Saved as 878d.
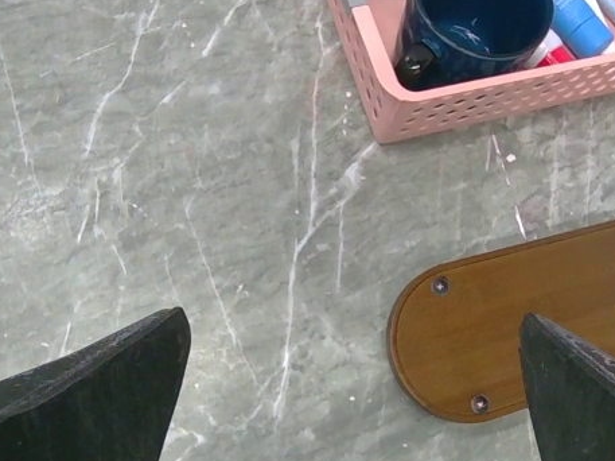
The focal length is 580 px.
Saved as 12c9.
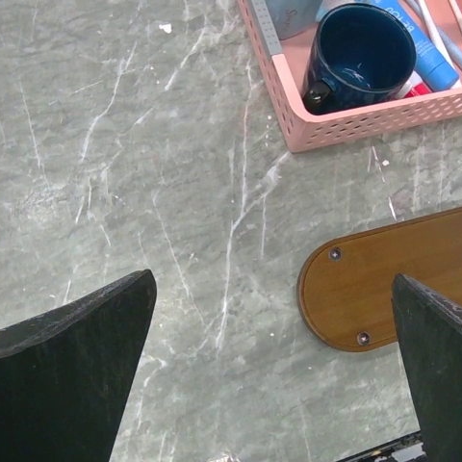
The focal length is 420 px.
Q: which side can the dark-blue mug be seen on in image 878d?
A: right
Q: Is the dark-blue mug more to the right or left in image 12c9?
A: right
